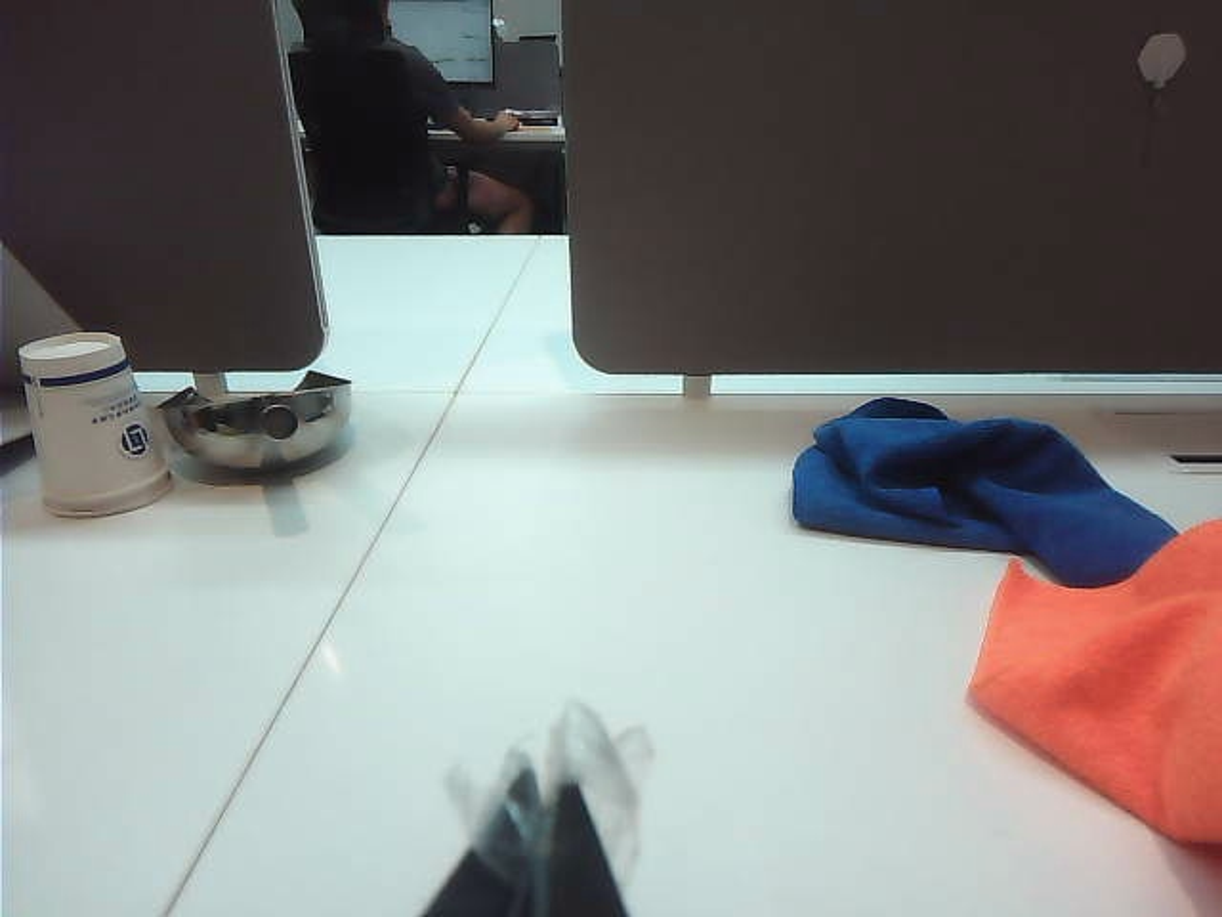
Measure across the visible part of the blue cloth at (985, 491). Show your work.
Actual size ≈ 7.9 cm
Edges: (973, 549), (1002, 419)
Size in the image = √((1002 − 973)² + (549 − 419)²) = 133 px
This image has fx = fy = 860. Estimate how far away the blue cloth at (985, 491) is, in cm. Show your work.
Depth = focal length × actual size ÷ size in the image = 860 × 7.9 ÷ 133 = 51.1 cm
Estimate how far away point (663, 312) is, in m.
0.676
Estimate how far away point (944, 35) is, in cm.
59.4
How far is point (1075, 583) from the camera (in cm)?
44.1
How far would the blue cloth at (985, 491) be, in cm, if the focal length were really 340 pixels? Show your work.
Depth = focal length × actual size ÷ size in the image = 340 × 7.9 ÷ 133 = 20.2 cm
